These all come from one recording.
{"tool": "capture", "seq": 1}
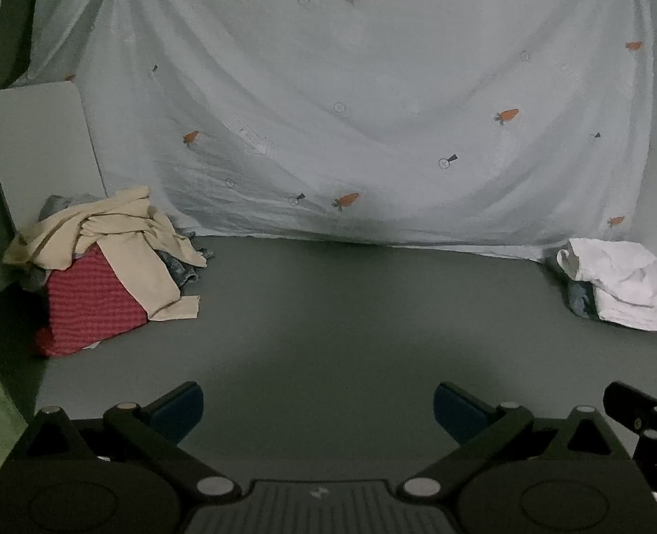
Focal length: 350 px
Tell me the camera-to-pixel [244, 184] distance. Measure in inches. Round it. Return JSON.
{"answer_in": 36}
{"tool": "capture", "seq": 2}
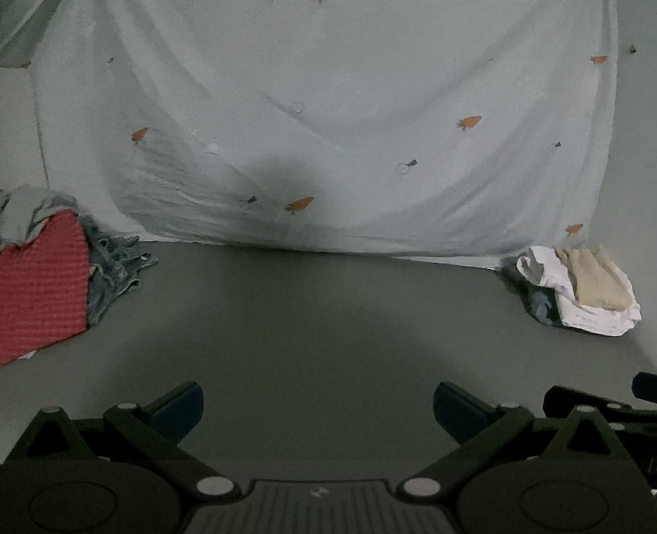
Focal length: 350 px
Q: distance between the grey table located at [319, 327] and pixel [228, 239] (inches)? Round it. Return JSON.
{"answer_in": 18}
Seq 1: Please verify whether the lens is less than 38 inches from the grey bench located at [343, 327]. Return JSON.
{"answer": true}
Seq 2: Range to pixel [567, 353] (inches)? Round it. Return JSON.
{"answer_in": 25}
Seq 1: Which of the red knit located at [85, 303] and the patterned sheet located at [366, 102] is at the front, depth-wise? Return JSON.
{"answer": "red knit"}
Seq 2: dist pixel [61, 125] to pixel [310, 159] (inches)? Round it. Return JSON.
{"answer_in": 29}
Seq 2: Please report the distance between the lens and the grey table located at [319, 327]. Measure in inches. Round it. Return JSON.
{"answer_in": 26}
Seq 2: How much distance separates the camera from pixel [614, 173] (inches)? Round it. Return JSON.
{"answer_in": 32}
